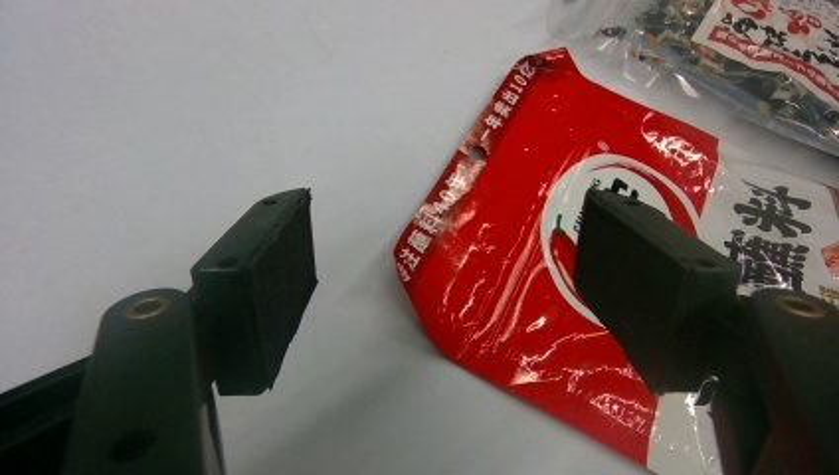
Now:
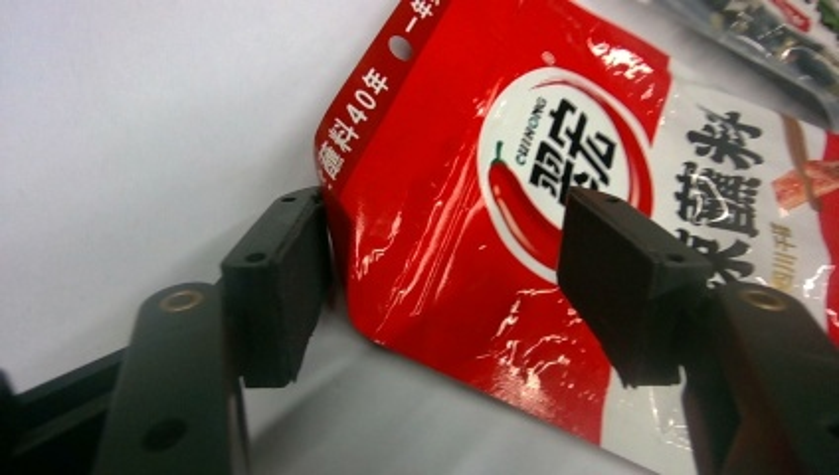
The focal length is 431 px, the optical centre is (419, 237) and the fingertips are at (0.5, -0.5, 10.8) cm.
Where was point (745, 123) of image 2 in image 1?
[793, 196]
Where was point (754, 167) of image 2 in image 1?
[802, 235]
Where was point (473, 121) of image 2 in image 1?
[538, 200]
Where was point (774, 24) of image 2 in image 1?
[823, 108]
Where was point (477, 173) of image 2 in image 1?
[540, 240]
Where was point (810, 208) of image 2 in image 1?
out of view
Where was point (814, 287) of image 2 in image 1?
out of view
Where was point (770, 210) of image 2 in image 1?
[819, 275]
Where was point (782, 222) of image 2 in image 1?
[831, 286]
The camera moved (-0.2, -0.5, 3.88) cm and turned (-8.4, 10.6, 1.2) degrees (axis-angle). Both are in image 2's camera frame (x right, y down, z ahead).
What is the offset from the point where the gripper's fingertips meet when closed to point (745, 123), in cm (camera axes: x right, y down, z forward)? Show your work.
Match in image 1: (793, 196)
Lens distortion: small
With the camera's turn undone = (793, 196) rotated by (8.4, -10.6, -1.2) degrees = (677, 134)
Parallax in x = 677 - 745 = -68 px
Pixels from centre = 677 - 419 = 258 px
Depth = (focal length * move right - pixels from centre * move ahead) / parallax = (431 * (-0.2) - 258 * 3.88) / (-68) = (-86.2 - 1001.04) / (-68) = -1087.24 / (-68) = 16.0 cm
Right of the camera = (x - centre x) * depth / focal length = (745 - 419) * 16.0 / 431 = 12.1 cm
Down from the camera = (y - centre y) * depth / focal length = (123 - 237) * 16.0 / 431 = -4.2 cm
From the fingertips = (right, down, depth) - fingertips = (12.1, -4.2, 16.0) - (0.5, -0.5, 10.8) = (11.6, -3.7, 5.2) cm
If I closed now, would that point be between the fingertips? no
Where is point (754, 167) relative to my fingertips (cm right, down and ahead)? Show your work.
Match in image 1: (802, 235)
Lens distortion: small
With the camera's turn undone = (802, 235) rotated by (8.4, -10.6, -1.2) degrees = (681, 169)
Parallax in x = 681 - 754 = -73 px
Pixels from centre = 681 - 419 = 262 px
Depth = (focal length * move right - pixels from centre * move ahead) / parallax = (431 * (-0.2) - 262 * 3.88) / (-73) = (-86.2 - 1016.56) / (-73) = -1102.76 / (-73) = 15.1 cm
Right of the camera: about 11.9 cm
Down from the camera: about -2.5 cm
From the fingertips = (right, down, depth) - fingertips = (11.9, -2.5, 15.1) - (0.5, -0.5, 10.8) = (11.4, -2.0, 4.3) cm
If I closed now, would that point be between the fingertips? no
